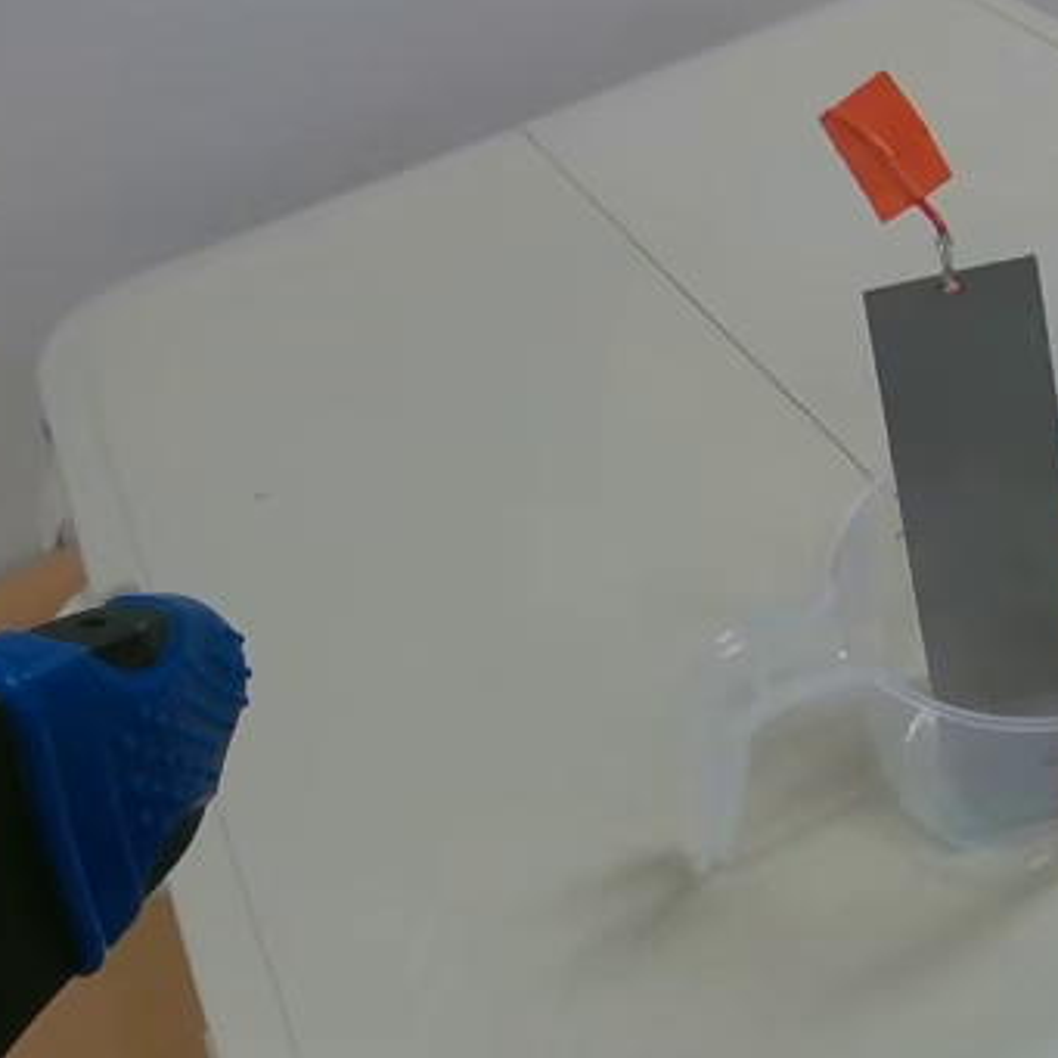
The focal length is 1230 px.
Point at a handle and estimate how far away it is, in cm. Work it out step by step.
Position in the image: (885, 147)
Opposite edges: (872, 210), (945, 162)
Span in the image = √((945 - 872)² + (210 - 162)²) = 87 px
Actual span ≈ 2.0 cm
Depth = focal length × actual span / span in the image = 1230 × 2.0 / 87 = 28.3 cm
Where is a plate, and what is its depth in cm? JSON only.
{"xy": [988, 525], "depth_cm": 31.5}
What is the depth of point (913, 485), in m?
0.313
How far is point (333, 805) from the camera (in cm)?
37.8
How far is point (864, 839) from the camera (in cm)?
34.5
